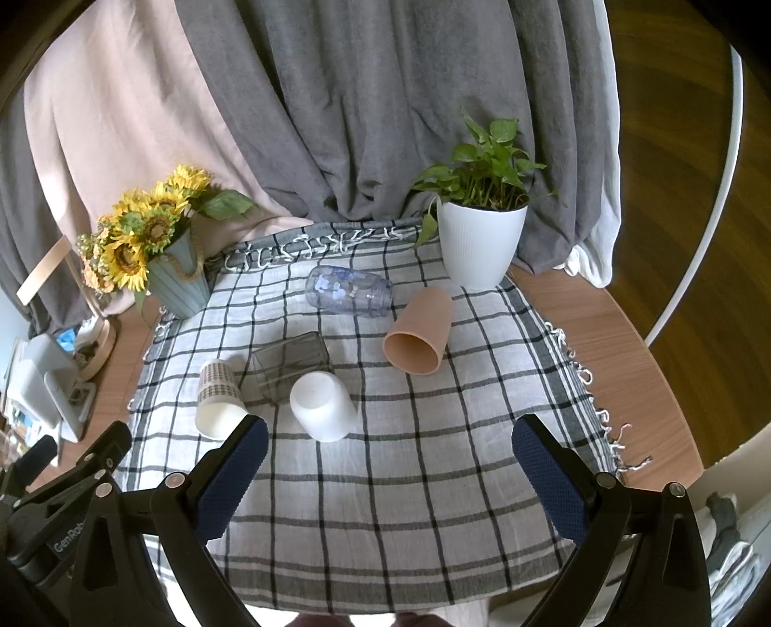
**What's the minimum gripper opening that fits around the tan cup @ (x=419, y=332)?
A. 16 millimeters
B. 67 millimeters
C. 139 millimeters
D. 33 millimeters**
B

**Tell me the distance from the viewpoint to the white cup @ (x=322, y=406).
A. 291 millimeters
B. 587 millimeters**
A

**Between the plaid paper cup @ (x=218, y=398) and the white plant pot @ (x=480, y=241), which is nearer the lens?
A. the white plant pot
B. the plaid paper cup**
B

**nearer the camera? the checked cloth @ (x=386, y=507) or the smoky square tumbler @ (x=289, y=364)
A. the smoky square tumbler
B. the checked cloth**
B

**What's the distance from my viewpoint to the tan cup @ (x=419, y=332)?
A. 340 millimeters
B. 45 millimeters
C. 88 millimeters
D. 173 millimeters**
A

